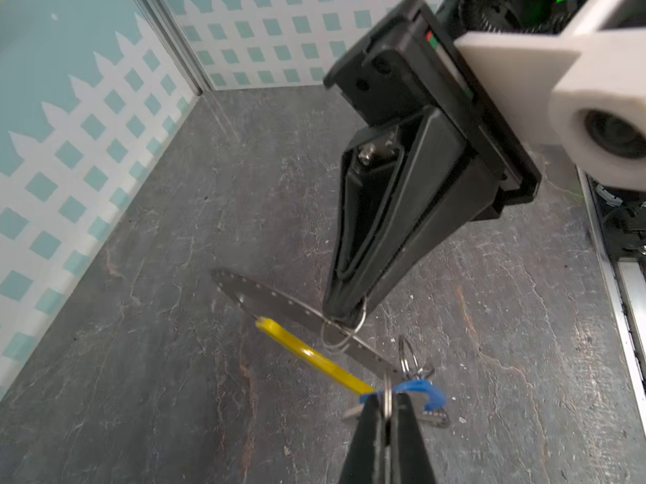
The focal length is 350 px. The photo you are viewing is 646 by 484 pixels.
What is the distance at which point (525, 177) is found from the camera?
150 millimetres

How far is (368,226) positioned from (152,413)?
388mm

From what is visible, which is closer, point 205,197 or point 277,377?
point 277,377

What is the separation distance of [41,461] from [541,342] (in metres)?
0.547

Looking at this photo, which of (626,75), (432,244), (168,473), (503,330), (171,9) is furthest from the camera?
(171,9)

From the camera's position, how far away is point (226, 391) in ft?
1.377

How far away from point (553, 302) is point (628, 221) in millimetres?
135

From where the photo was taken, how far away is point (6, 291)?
0.544 m

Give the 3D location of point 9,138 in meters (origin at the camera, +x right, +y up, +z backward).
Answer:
(-0.404, 0.131, -0.534)

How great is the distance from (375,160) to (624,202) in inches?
15.82

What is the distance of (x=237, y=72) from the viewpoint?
0.782m

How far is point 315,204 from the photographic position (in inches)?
20.71

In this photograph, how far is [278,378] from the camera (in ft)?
1.336

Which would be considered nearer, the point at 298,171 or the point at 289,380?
the point at 289,380

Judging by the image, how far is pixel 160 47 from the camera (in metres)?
0.732

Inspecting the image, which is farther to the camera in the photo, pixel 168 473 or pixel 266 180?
pixel 266 180

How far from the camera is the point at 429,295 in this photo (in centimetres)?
39.9

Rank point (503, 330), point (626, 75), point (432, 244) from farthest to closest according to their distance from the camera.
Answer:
point (503, 330), point (432, 244), point (626, 75)

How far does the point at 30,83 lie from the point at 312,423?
57.1 cm

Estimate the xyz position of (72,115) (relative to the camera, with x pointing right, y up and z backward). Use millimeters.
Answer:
(-375, 184, -598)

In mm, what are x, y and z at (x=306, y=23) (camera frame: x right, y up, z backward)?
(-28, 390, -649)

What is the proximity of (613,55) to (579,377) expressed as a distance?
1.130 ft

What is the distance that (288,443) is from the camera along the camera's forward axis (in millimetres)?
370
